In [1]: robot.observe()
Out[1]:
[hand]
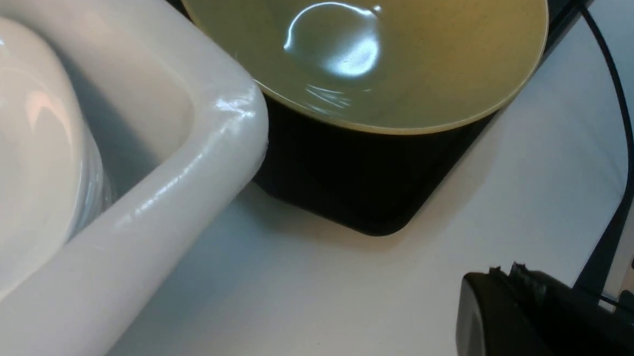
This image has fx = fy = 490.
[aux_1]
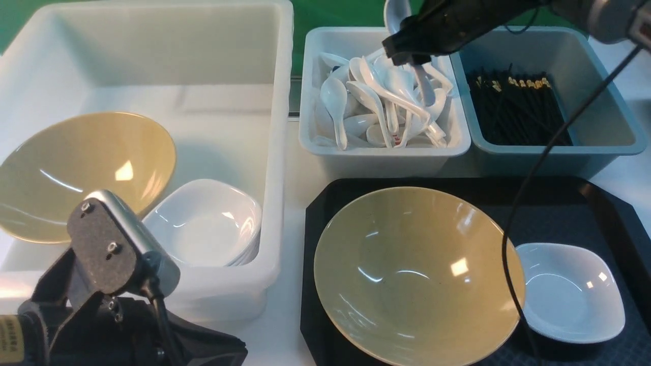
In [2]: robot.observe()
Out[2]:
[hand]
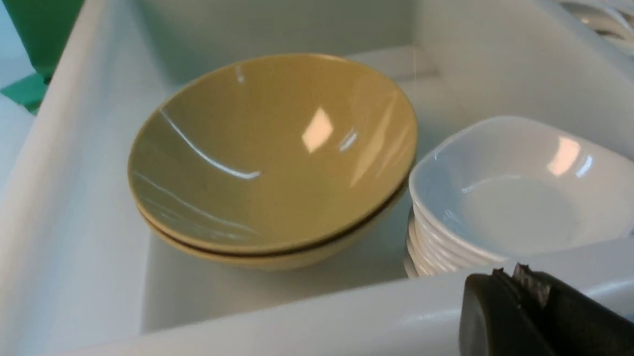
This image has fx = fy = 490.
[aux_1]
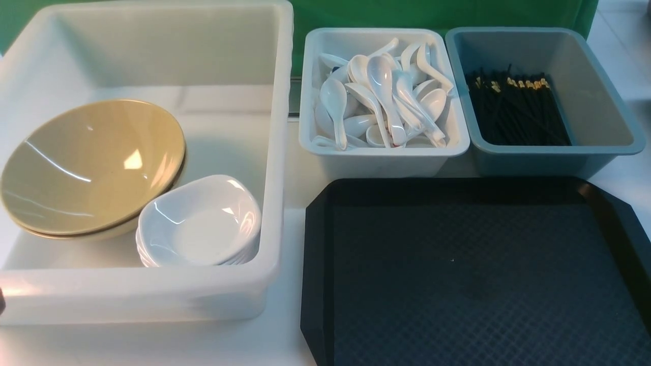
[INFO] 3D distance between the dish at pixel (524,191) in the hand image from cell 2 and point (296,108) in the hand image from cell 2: 21 centimeters
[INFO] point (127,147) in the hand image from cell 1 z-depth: 23 centimeters
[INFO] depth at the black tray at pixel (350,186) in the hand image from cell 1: 31 centimeters
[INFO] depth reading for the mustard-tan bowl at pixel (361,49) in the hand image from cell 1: 35 centimeters
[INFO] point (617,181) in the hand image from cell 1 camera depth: 36 centimeters
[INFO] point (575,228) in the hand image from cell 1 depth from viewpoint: 34 centimeters
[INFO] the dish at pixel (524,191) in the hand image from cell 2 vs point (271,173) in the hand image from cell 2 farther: point (271,173) in the hand image from cell 2
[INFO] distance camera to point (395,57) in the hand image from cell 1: 34 centimeters
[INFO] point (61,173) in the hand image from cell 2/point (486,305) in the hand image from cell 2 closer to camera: point (486,305) in the hand image from cell 2
